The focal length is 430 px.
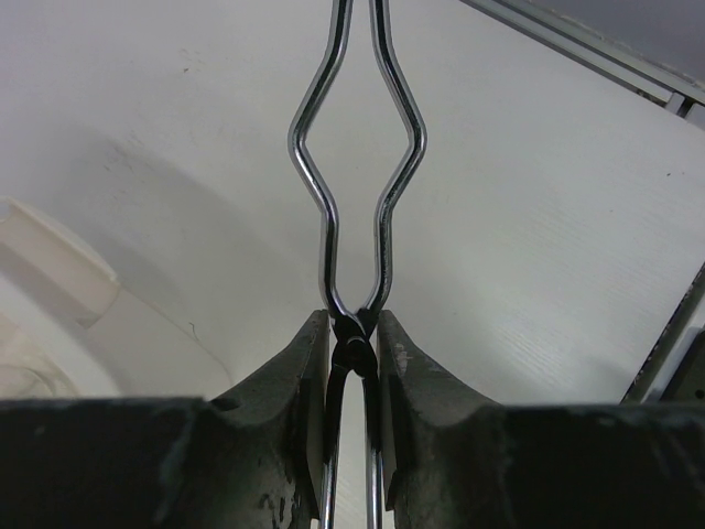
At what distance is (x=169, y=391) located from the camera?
34.4 centimetres

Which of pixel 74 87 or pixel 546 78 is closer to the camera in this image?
pixel 546 78

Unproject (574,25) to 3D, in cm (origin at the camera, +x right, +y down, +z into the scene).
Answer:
(19.7, -21.7, 38.9)

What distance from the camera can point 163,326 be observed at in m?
0.35

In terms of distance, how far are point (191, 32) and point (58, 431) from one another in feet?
1.45

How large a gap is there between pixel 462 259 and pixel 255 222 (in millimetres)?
173

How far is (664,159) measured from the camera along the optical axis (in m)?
0.34

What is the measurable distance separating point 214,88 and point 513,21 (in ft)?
0.90

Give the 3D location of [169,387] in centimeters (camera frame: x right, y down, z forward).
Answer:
(-15.3, 10.0, 34.4)

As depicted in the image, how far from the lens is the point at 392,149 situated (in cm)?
35.8

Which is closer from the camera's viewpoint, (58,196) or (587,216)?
(587,216)

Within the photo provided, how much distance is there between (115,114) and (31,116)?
0.08 m

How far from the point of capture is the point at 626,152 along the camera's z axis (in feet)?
1.12

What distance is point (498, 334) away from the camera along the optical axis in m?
0.33

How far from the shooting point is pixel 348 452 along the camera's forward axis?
1.078 feet

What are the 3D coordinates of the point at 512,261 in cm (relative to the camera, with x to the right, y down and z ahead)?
(12.1, -0.2, 33.8)

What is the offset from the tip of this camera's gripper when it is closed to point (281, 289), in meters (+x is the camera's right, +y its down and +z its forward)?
(-0.061, 0.002, 0.200)

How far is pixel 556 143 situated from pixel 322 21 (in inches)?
9.03

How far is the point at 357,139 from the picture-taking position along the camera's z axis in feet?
1.19

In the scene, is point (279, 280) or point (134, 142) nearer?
point (279, 280)

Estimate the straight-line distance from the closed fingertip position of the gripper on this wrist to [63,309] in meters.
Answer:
0.15

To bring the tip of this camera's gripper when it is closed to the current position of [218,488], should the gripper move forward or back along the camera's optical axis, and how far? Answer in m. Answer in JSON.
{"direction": "back", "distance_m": 0.114}

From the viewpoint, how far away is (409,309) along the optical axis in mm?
339

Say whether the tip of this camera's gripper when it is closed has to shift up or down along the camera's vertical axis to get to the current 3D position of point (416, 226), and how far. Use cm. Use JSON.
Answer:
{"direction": "up", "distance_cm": 4.9}

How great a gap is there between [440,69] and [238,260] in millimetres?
234
